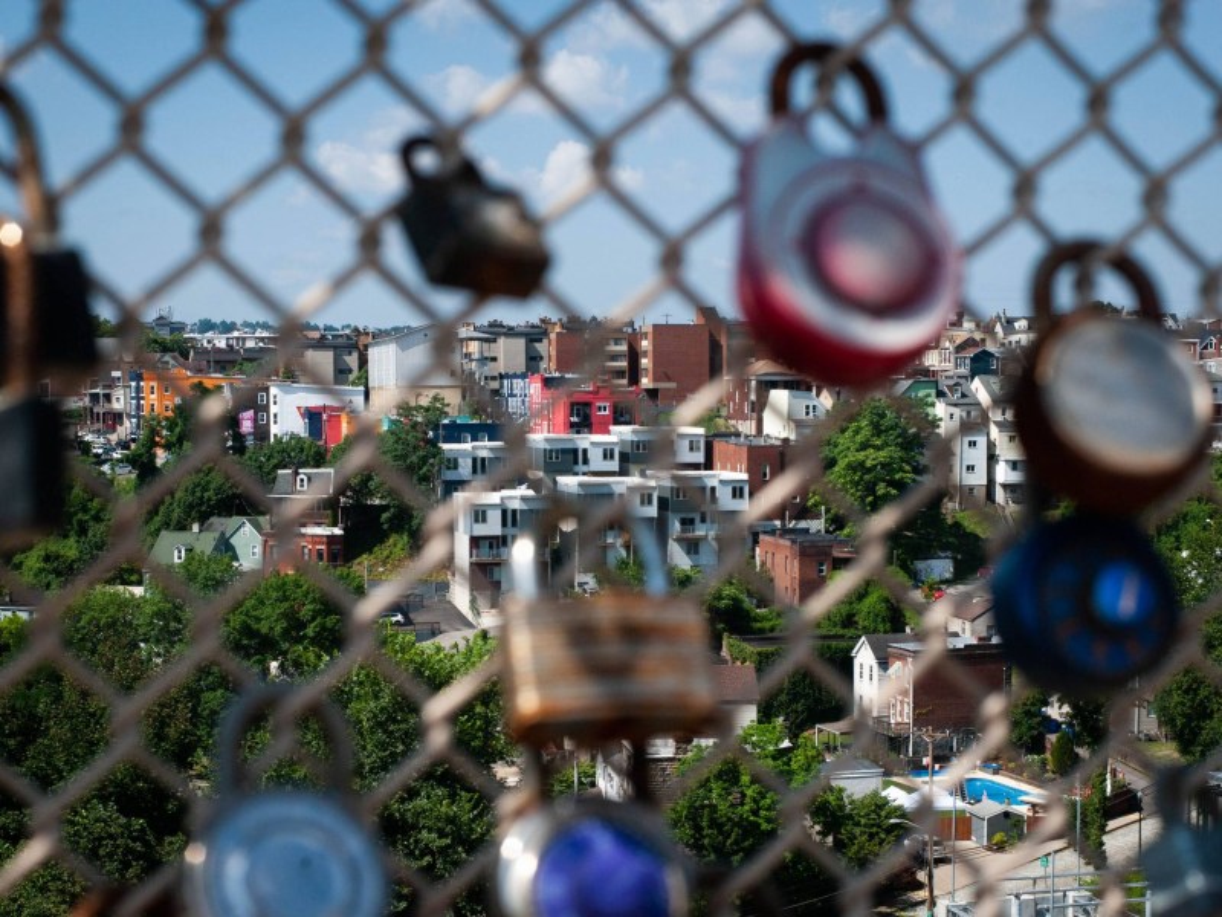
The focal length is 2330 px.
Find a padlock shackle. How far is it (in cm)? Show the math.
Position in the image: (271, 702)
Endpoints: (220, 726), (352, 743)
Size in the image = sqrt((352 - 220)**2 + (743 - 726)**2) = 133 px
Physical size ~ 3.2 cm
Depth = focal length * physical size / size in the image = 2330 * 3.2 / 133 = 56.1 cm
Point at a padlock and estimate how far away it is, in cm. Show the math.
Position in the image: (842, 242)
Endpoints: (799, 46), (866, 382)
Size in the image = sqrt((866 - 799)**2 + (382 - 46)**2) = 343 px
Physical size ~ 8.4 cm
Depth = focal length * physical size / size in the image = 2330 * 8.4 / 343 = 57.1 cm
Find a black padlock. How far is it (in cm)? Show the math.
Position in the image: (1109, 398)
Endpoints: (1073, 242), (1137, 511)
Size in the image = sqrt((1137 - 1073)**2 + (511 - 242)**2) = 277 px
Physical size ~ 7.1 cm
Depth = focal length * physical size / size in the image = 2330 * 7.1 / 277 = 59.7 cm
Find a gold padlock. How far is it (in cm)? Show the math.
Position in the image: (605, 659)
Endpoints: (503, 642), (712, 676)
Size in the image = sqrt((712 - 503)**2 + (676 - 642)**2) = 212 px
Physical size ~ 5.0 cm
Depth = focal length * physical size / size in the image = 2330 * 5.0 / 212 = 55.0 cm
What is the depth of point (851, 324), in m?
0.56
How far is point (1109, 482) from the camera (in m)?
0.59
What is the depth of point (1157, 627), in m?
0.62
